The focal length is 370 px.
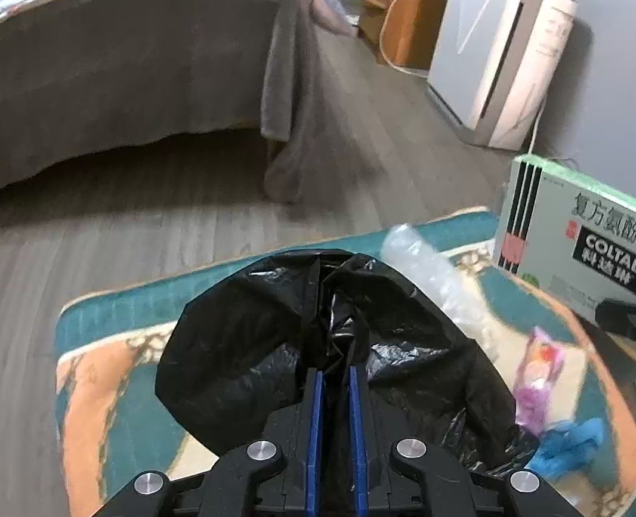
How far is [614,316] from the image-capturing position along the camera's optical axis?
0.14m

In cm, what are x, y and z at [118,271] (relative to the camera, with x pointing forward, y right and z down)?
(61.8, -37.6, 1.8)

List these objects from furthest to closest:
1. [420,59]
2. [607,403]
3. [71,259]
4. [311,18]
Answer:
[420,59], [71,259], [311,18], [607,403]

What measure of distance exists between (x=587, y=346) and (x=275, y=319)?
1.168ft

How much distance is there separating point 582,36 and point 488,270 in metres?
0.98

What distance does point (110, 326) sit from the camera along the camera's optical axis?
0.28m

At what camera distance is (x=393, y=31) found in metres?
1.33

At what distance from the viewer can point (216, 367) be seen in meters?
0.13

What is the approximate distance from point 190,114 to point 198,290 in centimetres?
46.3

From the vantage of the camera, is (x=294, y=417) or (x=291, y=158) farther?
(x=291, y=158)

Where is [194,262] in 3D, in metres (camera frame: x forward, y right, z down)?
(0.647, -0.227, 0.004)

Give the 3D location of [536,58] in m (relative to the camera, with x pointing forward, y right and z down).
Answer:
(0.795, 0.607, -0.588)

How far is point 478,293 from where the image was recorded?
0.35 meters

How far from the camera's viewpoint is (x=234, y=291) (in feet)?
0.46

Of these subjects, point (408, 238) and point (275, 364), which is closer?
point (275, 364)

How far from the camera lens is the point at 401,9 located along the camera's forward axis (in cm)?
124.2

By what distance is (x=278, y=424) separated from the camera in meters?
0.09

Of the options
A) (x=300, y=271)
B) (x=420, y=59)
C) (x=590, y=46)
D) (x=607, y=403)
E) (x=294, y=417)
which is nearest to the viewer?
(x=294, y=417)

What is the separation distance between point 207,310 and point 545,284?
0.598 feet

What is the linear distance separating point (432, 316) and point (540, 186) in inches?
4.33

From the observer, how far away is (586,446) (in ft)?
0.68

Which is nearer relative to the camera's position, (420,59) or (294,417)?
(294,417)

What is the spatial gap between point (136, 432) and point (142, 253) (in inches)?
18.85
